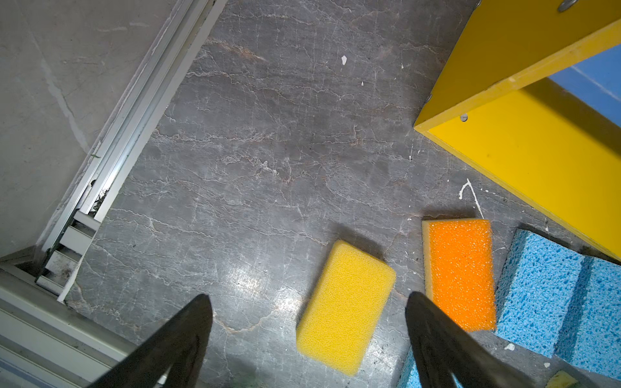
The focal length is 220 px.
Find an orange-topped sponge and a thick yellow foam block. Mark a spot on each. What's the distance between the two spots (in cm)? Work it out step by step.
Orange-topped sponge: at (456, 240), depth ~ 24.0 cm
Thick yellow foam block: at (356, 280), depth ~ 23.0 cm
Difference in the image plane ~ 11.8 cm
Depth difference = 24.0 - 23.0 = 1.0 cm
Straight-line distance = sqrt(difference in the image plane**2 + depth difference**2) = sqrt(11.8**2 + 1.0**2) = 11.8 cm
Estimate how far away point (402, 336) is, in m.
0.257
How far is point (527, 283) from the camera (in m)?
0.250
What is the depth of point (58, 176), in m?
0.265
